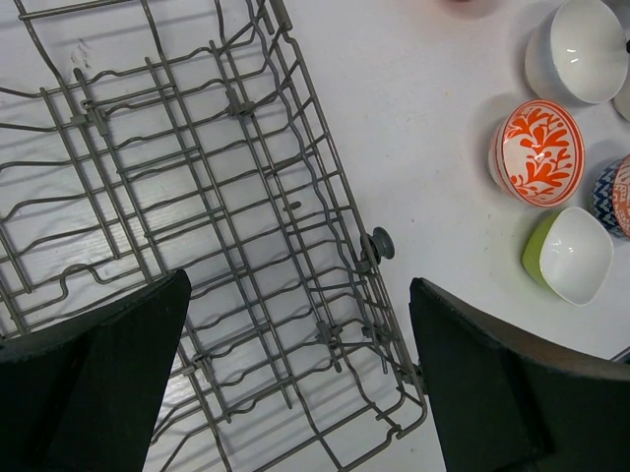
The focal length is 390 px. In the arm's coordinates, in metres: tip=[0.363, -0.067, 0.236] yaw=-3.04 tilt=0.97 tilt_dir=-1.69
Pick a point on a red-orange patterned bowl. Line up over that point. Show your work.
Red-orange patterned bowl: at (536, 147)
Where the gripper would land: (236, 269)
Offset right in the image: about 0.344 m
Offset up in the image: about 0.146 m
Image right, in the arm's axes = (cos(yaw), sin(yaw)) = (cos(-3.04), sin(-3.04)) = (-0.995, -0.101)
Image up, in the arm's axes = (-sin(yaw), cos(yaw)) = (0.101, -0.995)
Move = offset right * image right + offset up * image up = 0.344 * (-0.995, -0.101) + 0.146 * (0.101, -0.995) = (-0.328, -0.180) m
New position = tip + move = (0.363, -0.067) + (-0.328, -0.180) = (0.035, -0.247) m
Distance to move = sqrt((-0.328)^2 + (-0.180)^2) = 0.374 m
Lined up to begin with (within 0.02 m)? 0.374 >= 0.02, so no
